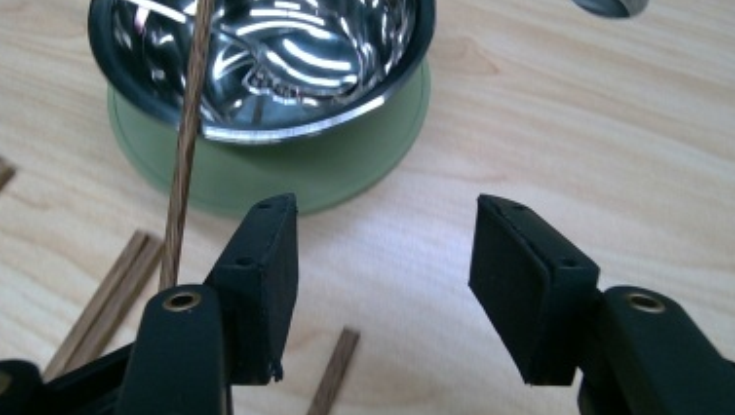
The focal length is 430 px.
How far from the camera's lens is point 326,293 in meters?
0.174

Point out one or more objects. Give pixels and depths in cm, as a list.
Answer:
- bowl (273,47): 20.8 cm
- mat (227,178): 18.8 cm

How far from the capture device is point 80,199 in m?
0.185

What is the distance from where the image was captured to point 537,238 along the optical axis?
8.2 centimetres

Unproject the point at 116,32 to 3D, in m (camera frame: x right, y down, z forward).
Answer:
(-0.098, -0.068, 0.162)

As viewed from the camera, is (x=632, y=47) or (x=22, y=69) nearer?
(x=22, y=69)

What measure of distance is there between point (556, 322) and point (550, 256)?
0.038ft

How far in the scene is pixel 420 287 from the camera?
0.177m

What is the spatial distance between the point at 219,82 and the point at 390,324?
0.452 feet

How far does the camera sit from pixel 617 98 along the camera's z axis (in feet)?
0.742

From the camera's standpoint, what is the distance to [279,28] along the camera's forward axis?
21.1 cm

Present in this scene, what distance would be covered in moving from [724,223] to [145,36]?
0.270 metres

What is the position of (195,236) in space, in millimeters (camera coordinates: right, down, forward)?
(-74, 13, 181)

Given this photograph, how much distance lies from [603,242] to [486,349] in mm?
74

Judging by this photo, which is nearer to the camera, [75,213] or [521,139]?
[75,213]

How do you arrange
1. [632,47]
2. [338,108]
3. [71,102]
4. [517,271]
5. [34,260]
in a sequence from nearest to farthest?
[517,271] → [338,108] → [34,260] → [71,102] → [632,47]

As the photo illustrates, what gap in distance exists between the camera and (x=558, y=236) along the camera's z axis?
0.271 ft

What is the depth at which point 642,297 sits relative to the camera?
7.0 centimetres
